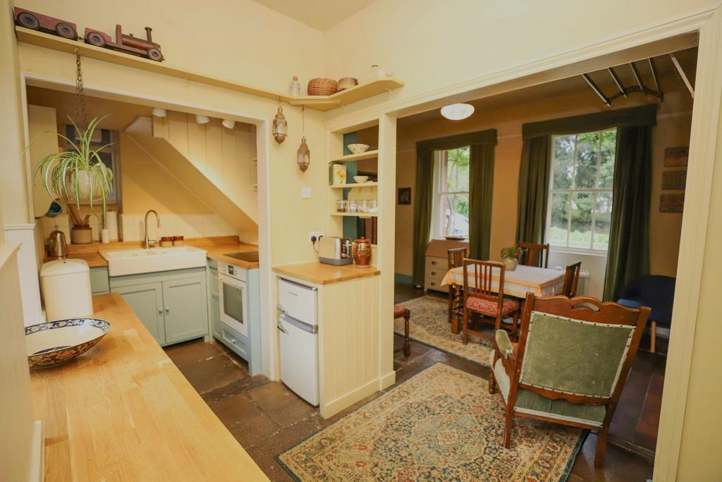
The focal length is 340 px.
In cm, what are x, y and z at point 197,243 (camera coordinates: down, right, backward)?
(2, -193, -397)

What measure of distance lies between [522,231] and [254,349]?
3639 millimetres

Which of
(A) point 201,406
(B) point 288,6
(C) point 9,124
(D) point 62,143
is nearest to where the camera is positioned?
(A) point 201,406

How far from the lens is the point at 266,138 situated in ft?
8.20

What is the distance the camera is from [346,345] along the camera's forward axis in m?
2.31

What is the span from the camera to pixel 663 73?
3418mm

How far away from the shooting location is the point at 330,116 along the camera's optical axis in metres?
2.77

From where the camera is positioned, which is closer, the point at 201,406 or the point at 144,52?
the point at 201,406

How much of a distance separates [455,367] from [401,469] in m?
1.30

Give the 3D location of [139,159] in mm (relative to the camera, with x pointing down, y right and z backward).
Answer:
(-880, -2399, -3668)

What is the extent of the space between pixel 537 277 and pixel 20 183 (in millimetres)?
3756

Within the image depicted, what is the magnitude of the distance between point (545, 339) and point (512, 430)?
2.67 feet

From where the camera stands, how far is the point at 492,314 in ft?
10.6

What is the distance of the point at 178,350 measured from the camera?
3.22 m

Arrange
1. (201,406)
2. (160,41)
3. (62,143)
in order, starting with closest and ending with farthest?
(201,406) → (160,41) → (62,143)

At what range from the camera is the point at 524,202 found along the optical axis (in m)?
4.48

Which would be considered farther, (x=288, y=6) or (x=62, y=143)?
(x=62, y=143)

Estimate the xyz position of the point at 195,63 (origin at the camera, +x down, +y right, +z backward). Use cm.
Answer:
(-112, -105, -214)

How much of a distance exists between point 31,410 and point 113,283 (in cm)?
246

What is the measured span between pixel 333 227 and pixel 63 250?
2.31 meters

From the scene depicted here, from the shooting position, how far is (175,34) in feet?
6.73

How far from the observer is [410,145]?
5.90m

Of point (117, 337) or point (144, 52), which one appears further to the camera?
point (144, 52)
